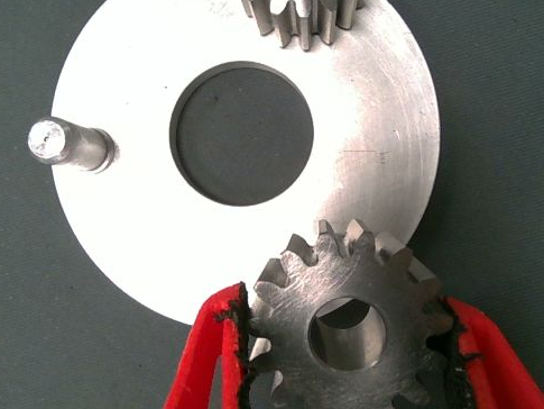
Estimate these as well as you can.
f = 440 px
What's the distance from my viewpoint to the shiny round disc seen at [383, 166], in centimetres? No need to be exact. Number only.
14
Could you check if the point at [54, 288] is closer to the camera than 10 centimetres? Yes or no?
no
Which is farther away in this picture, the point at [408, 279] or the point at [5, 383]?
point at [5, 383]
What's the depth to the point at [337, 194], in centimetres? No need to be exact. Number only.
15
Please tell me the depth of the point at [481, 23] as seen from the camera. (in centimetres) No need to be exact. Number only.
15
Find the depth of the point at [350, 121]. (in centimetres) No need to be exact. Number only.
14
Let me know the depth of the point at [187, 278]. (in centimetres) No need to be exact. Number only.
15
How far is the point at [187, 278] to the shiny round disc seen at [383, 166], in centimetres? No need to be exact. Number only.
8
